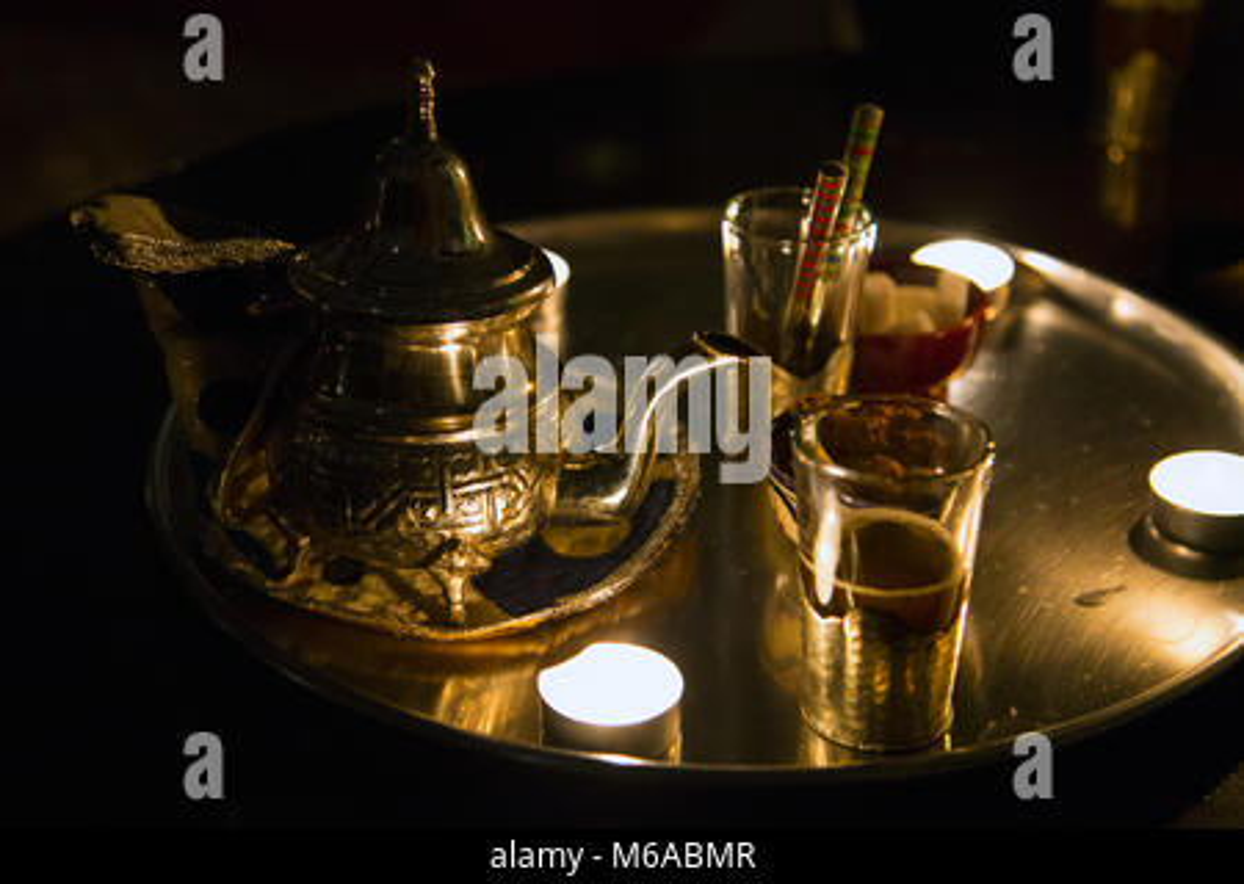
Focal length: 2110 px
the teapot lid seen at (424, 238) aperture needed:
7 cm.
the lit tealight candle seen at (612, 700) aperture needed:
4 cm.
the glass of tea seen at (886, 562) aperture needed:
5 cm.
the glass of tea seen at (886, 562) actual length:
9 cm.
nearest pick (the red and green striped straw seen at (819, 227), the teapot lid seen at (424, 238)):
The teapot lid.
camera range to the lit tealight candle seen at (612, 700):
57 cm.
